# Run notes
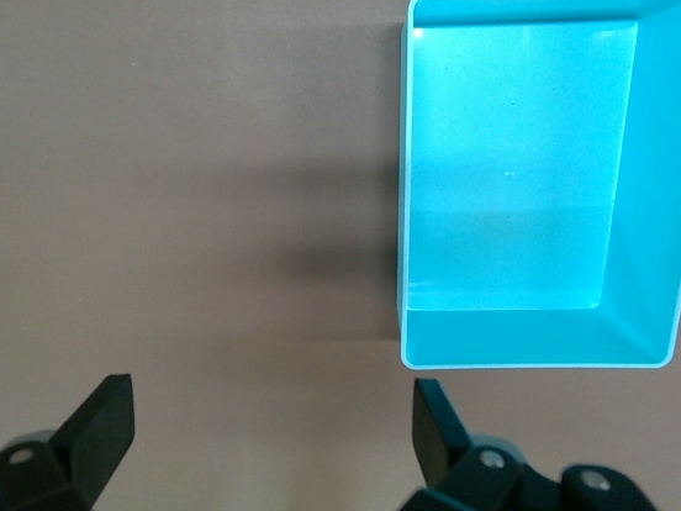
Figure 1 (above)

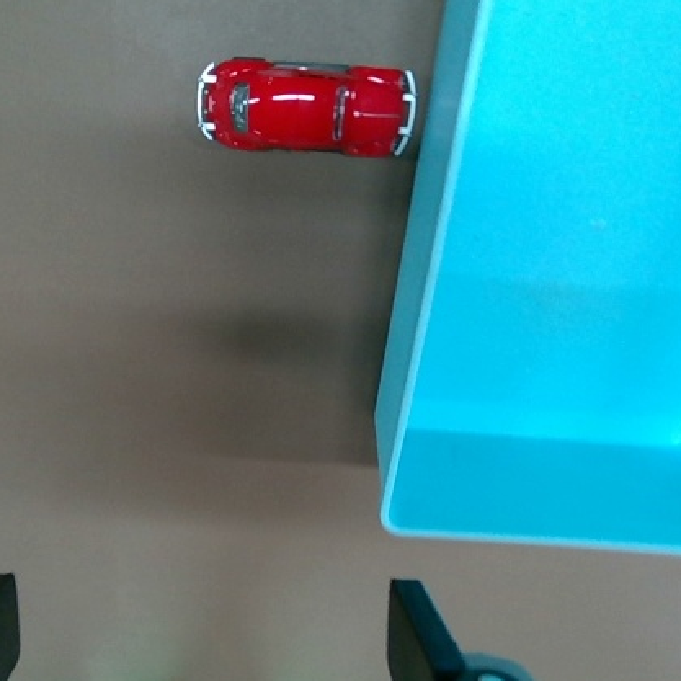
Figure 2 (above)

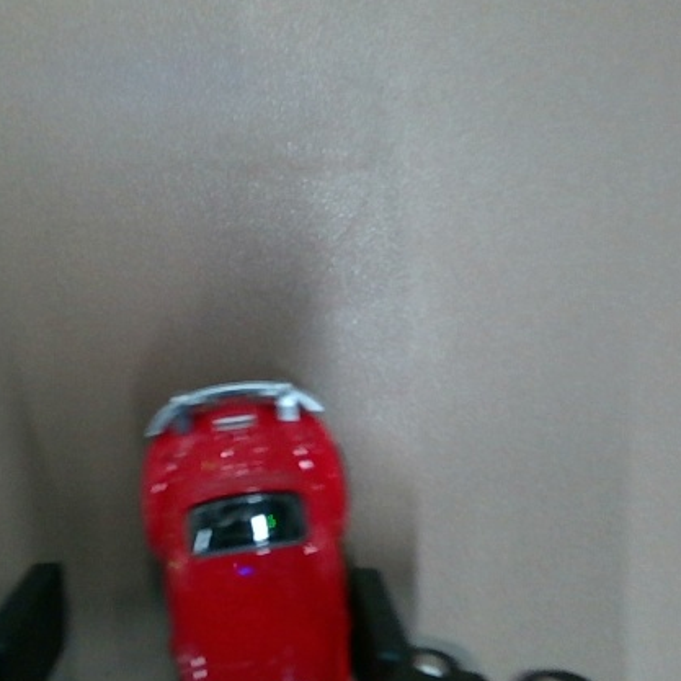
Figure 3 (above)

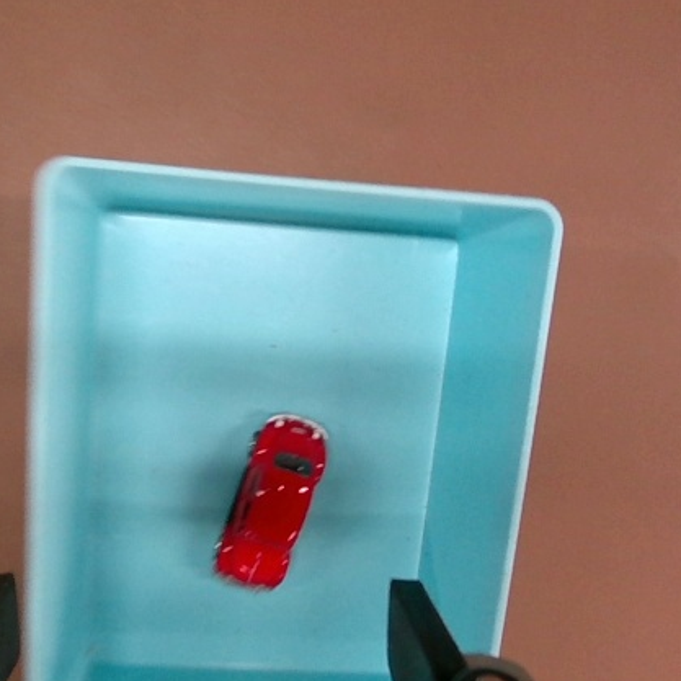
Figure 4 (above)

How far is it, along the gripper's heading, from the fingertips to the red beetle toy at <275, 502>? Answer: Roughly 7.3 in
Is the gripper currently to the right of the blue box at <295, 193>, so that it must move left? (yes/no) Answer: No
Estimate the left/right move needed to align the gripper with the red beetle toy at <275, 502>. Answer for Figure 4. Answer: Right: 1.0 in
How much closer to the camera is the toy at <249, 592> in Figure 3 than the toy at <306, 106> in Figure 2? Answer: 7.8 in
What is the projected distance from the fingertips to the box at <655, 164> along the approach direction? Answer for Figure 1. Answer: Roughly 10.7 in
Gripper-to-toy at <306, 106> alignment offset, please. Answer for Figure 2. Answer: Right: 1.6 in; up: 6.8 in
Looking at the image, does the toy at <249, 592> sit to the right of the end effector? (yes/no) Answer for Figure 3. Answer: Yes
